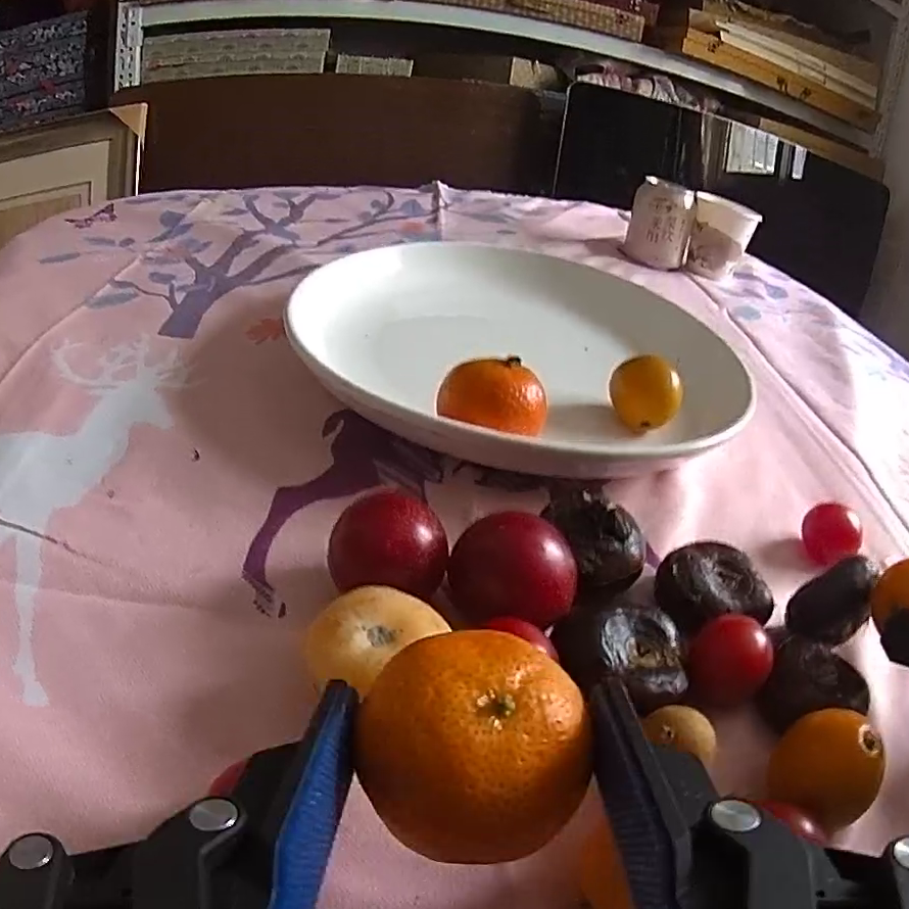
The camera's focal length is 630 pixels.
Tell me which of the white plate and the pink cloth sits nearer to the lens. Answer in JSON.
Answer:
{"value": "pink cloth"}
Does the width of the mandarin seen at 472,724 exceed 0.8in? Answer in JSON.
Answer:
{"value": true}
